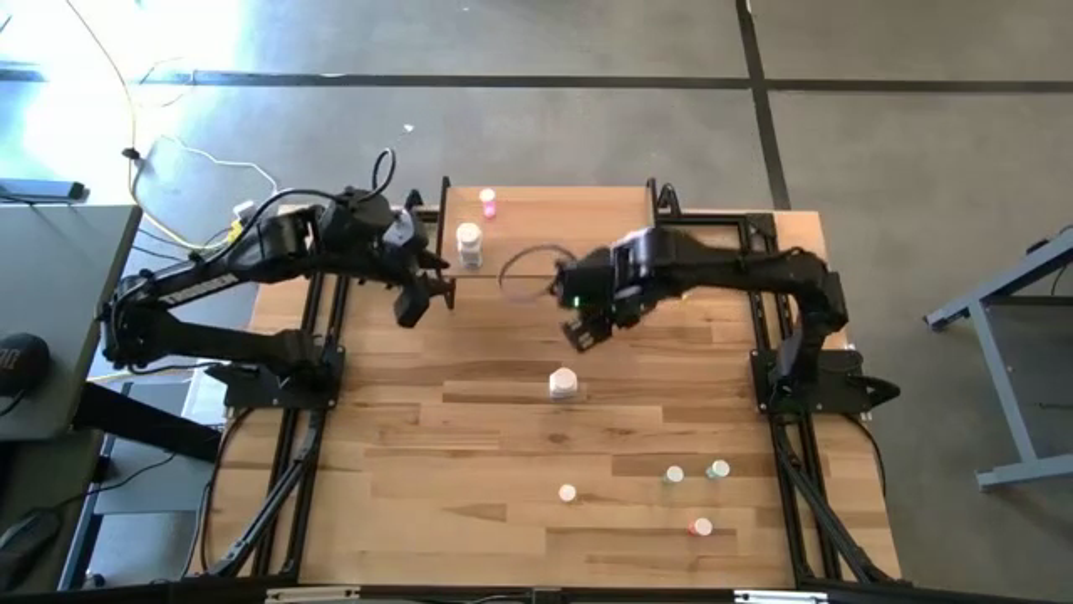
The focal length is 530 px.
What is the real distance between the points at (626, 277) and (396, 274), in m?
0.33
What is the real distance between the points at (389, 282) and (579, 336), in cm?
28.3
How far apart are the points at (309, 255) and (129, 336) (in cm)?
24.8
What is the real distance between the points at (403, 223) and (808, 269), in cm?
52.4
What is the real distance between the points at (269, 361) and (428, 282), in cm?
33.5
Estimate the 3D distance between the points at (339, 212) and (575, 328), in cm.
34.4
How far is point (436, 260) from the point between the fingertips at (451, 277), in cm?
3.5
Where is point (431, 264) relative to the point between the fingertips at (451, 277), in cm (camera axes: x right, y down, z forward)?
-3.1, -2.1, -0.5
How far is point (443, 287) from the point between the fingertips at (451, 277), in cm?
4.1
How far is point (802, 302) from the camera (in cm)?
65.6
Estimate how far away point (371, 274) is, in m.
0.74
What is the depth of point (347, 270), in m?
0.72
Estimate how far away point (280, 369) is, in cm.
89.7
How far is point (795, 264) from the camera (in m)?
0.63
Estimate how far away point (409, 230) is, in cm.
73.0
